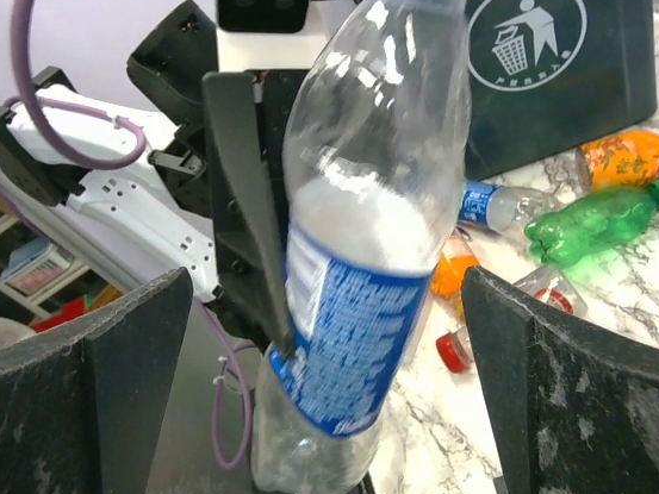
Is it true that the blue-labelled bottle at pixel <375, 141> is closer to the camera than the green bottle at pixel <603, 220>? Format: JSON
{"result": "yes"}
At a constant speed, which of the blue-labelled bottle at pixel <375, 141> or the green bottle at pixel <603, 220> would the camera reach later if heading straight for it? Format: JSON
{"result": "the green bottle"}
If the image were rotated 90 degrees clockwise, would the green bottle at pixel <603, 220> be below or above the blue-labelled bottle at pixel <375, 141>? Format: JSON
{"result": "below"}
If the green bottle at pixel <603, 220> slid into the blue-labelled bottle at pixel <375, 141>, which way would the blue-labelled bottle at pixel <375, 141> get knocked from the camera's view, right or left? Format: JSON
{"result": "left"}
